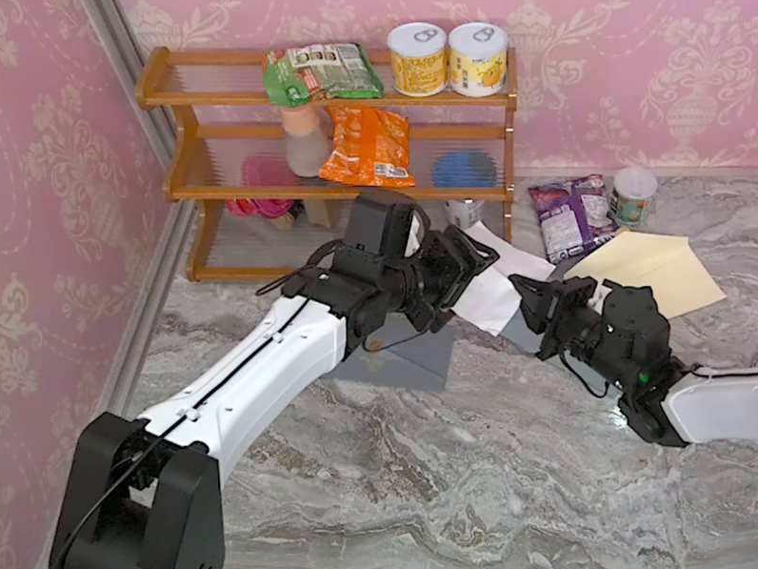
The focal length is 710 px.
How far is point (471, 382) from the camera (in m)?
0.98
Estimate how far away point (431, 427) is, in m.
0.94
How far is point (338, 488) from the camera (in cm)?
88.6
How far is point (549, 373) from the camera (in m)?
0.99
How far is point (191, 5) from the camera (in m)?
1.02
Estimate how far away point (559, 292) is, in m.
0.80
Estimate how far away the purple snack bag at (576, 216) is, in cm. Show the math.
Real size: about 12.6 cm
Opposite edges: (540, 225), (613, 208)
Size in pixels = sqrt((613 - 540)^2 + (225 - 208)^2) = 75 px
Depth = focal length * real size / size in pixels = 710 * 12.6 / 75 = 119.3 cm
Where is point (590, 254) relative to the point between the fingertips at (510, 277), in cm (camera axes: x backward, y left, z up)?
-18.8, -12.9, 2.6
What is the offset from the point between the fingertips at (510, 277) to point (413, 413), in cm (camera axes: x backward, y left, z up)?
-5.5, 12.8, -18.4
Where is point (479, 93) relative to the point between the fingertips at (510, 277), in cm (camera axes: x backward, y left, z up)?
-2.2, 4.0, 23.7
